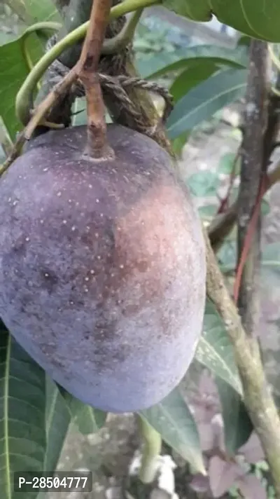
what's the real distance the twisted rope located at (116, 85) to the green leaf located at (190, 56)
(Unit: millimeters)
~246 mm

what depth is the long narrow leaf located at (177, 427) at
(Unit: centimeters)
The camera is 49.2 cm from the long narrow leaf located at (177, 427).

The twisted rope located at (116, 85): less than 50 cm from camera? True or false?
True

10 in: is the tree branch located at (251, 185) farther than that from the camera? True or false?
True

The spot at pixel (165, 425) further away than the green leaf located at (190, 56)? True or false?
False

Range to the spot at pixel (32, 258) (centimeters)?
I'd estimate 33.6 cm.

